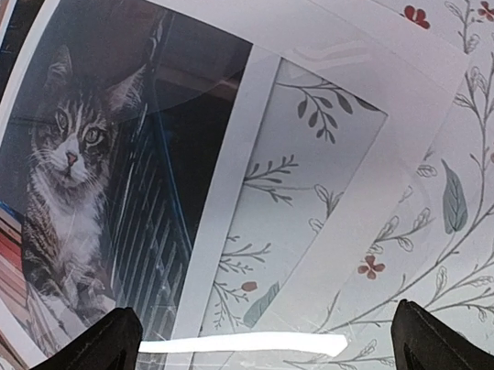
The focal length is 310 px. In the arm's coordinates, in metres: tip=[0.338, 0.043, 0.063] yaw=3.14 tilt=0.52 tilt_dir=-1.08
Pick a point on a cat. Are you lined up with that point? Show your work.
Cat: pixel (76, 125)
Going straight down, the gripper lands at: (293, 274)
Gap right in the picture: about -0.140 m
Gap up in the picture: about 0.084 m
Picture right, in the arm's axes = (cos(yaw), sin(yaw)) = (cos(3.14), sin(3.14)) = (-1.000, 0.002)
Picture up, in the arm's axes = (-sin(yaw), cos(yaw)) = (-0.002, -1.000)
Move = gap right * picture right + gap up * picture up = -0.140 * (-1.000, 0.002) + 0.084 * (-0.002, -1.000) = (0.140, -0.084) m
Target = tip + move = (0.338, 0.043) + (0.140, -0.084) = (0.478, -0.041) m
Length of the move = sqrt(0.140^2 + (-0.084)^2) = 0.163 m
Lined up (within 0.02 m)? 0.163 >= 0.02, so no
